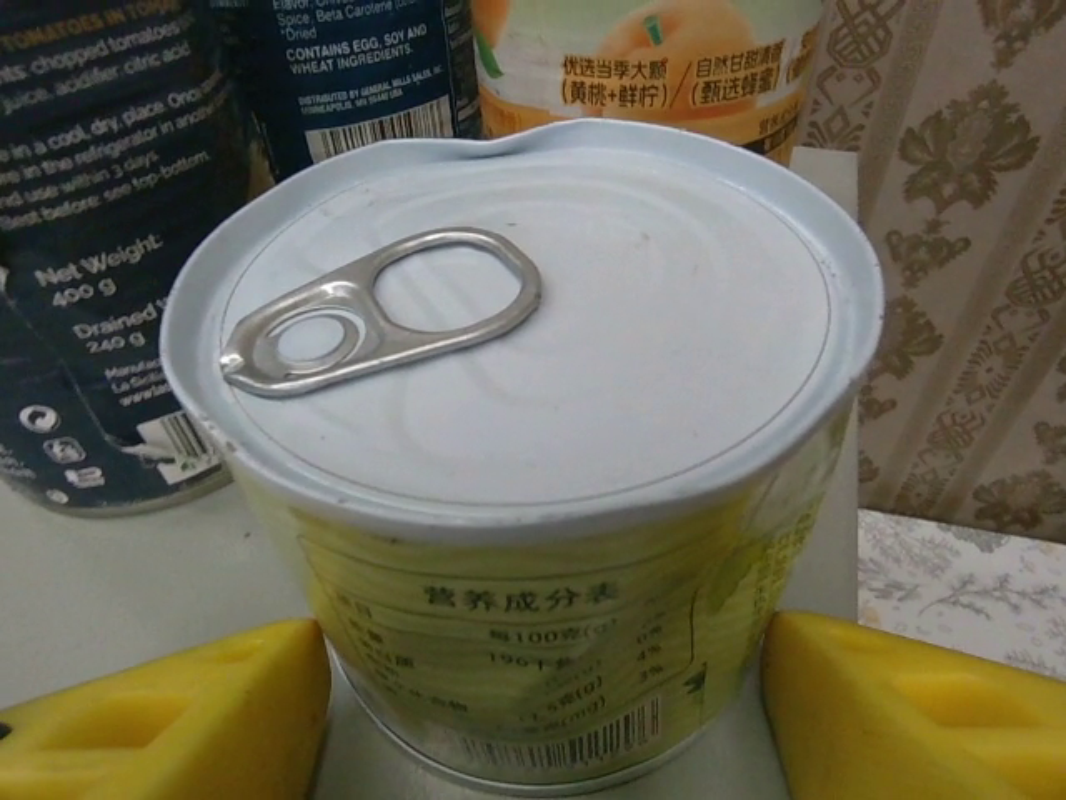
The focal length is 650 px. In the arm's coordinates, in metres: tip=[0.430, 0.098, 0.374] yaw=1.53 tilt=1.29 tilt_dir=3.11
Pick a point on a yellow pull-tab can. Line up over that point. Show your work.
Yellow pull-tab can: pixel (533, 365)
Where the gripper would land: (546, 647)
Offset right in the picture ≈ 0.000 m
Offset up in the picture ≈ 0.003 m
Picture right, in the arm's axes = (cos(yaw), sin(yaw)) = (cos(1.53), sin(1.53)) = (0.041, 0.999)
Picture up, in the arm's axes = (-sin(yaw), cos(yaw)) = (-0.999, 0.041)
Move = offset right * picture right + offset up * picture up = 0.000 * (0.041, 0.999) + 0.003 * (-0.999, 0.041) = (-0.003, 0.000) m
New position = tip + move = (0.430, 0.098) + (-0.003, 0.000) = (0.427, 0.098) m
Length of the move = sqrt((-0.003)^2 + 0.000^2) = 0.003 m
Lined up before moving (within 0.02 m)? 0.003 < 0.02, so yes
